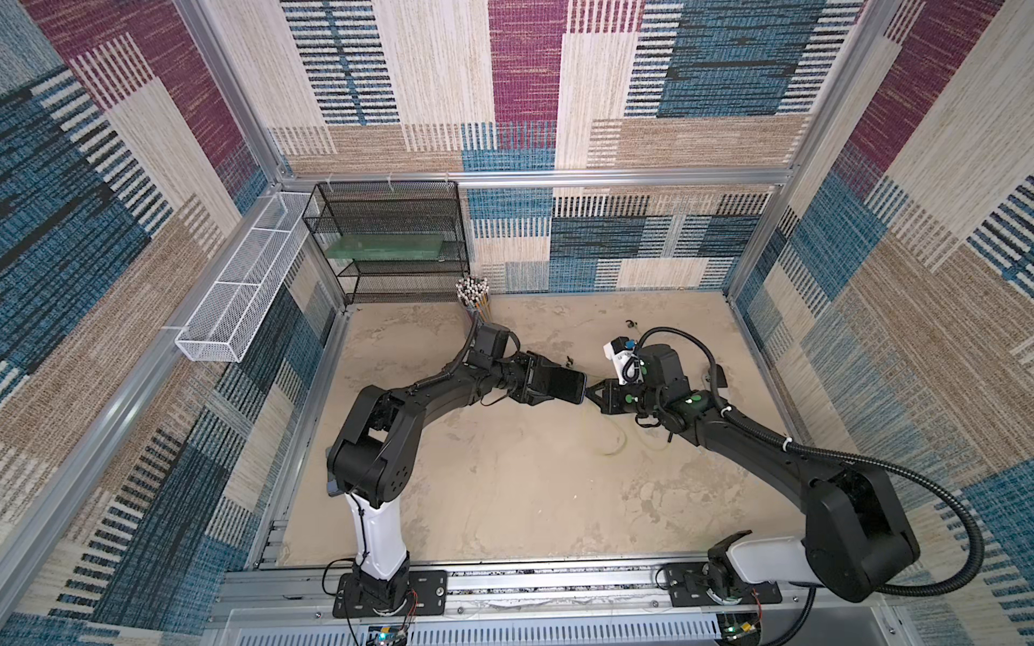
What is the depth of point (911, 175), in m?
0.688
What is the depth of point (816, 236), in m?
0.913
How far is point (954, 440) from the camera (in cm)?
63.0
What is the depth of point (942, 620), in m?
0.666
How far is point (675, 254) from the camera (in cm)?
117.9
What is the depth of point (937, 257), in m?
0.647
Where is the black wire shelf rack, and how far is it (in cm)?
(400, 240), 108.5 cm
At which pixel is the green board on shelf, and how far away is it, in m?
(342, 246), 1.040 m
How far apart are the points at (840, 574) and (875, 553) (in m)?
0.042
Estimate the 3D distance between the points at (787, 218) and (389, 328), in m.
1.082
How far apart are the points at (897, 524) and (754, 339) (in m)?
0.802
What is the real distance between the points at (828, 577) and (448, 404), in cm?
51.7
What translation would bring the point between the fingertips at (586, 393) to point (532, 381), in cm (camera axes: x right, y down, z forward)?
-11.5, -2.8, -2.3
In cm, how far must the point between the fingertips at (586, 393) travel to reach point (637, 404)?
14.4
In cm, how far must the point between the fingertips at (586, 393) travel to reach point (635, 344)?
15.4
